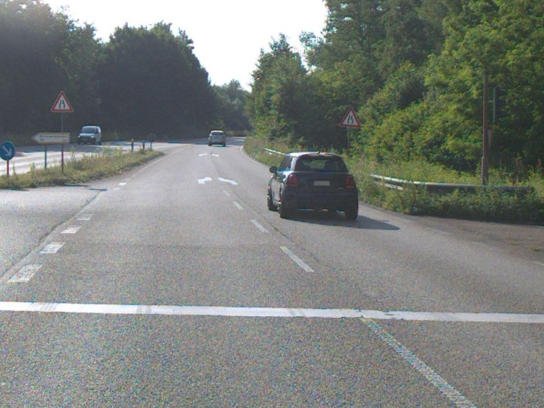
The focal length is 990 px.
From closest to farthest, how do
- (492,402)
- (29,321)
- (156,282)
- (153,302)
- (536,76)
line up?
(492,402), (29,321), (153,302), (156,282), (536,76)

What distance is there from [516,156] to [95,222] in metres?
24.8

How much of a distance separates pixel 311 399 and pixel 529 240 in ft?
43.3

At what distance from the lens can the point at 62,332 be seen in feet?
26.6

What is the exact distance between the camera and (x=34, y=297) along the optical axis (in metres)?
9.84

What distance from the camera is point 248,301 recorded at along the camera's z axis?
33.1 ft

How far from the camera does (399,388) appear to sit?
6.65m

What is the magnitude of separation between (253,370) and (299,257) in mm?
7336

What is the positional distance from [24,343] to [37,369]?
88 centimetres

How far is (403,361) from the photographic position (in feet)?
24.5

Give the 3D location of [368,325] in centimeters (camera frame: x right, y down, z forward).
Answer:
(85, 103, 897)

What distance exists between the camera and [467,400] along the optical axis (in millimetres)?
6273

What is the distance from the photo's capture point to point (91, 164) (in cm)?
4216

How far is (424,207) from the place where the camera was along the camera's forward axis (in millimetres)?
25131

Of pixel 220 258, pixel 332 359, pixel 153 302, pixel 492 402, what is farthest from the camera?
pixel 220 258

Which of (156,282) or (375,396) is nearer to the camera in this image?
(375,396)

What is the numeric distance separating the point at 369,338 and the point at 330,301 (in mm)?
1806

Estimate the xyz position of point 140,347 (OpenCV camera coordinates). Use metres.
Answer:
(-1.01, 1.05, 7.59)

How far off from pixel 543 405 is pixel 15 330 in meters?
4.16

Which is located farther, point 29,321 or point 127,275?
point 127,275

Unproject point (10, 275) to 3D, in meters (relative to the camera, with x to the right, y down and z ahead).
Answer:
(-3.00, 0.79, 11.25)

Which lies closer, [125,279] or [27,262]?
[125,279]

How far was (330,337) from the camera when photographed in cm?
837
